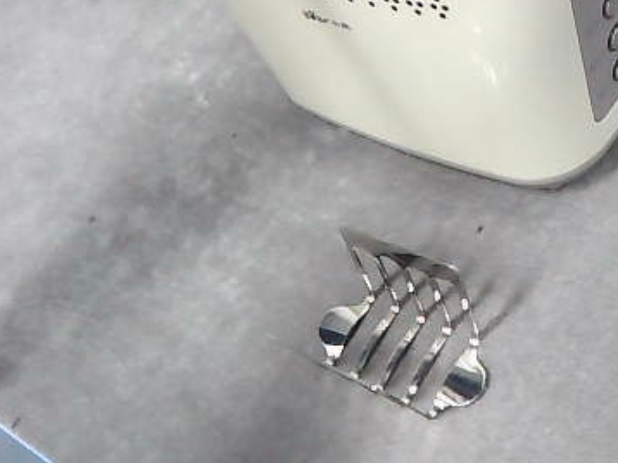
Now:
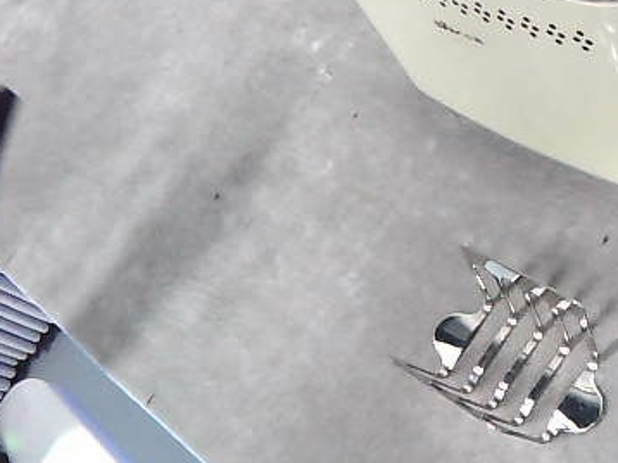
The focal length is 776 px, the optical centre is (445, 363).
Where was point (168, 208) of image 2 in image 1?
[39, 233]
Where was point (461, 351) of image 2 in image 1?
[345, 342]
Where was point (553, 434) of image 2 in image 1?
[440, 410]
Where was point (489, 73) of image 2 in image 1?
[358, 64]
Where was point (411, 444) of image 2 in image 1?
[297, 437]
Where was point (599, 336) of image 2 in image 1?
[479, 315]
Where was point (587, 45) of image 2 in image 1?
[444, 12]
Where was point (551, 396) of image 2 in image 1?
[436, 375]
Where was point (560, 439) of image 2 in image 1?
[446, 414]
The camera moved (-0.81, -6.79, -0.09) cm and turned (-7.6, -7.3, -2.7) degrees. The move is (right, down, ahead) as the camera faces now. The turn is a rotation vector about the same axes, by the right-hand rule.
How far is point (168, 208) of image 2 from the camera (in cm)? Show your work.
Same point in image 1: (39, 233)
Lens distortion: small
Without the rotation = (39, 233) rotated by (7.6, 7.3, 2.7) degrees = (156, 118)
Disparity in y = 118 - 208 = -90 px
Pixels from centre = 118 - 363 = -245 px
Depth = (focal length · move down - pixels from centre · move ahead) / disparity = (776 · (-6.79) - (-245) · (-0.09)) / (-90) = (-5269.04 - 22.05) / (-90) = -5291.09 / (-90) = 58.8 cm
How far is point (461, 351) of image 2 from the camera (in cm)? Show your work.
Same point in image 1: (345, 342)
Lens distortion: small
Without the rotation = (345, 342) rotated by (7.6, 7.3, 2.7) degrees = (447, 236)
Disparity in y = 236 - 351 = -115 px
Pixels from centre = 236 - 363 = -127 px
Depth = (focal length · move down - pixels from centre · move ahead) / disparity = (776 · (-6.79) - (-127) · (-0.09)) / (-115) = (-5269.04 - 11.43) / (-115) = -5280.47 / (-115) = 45.9 cm
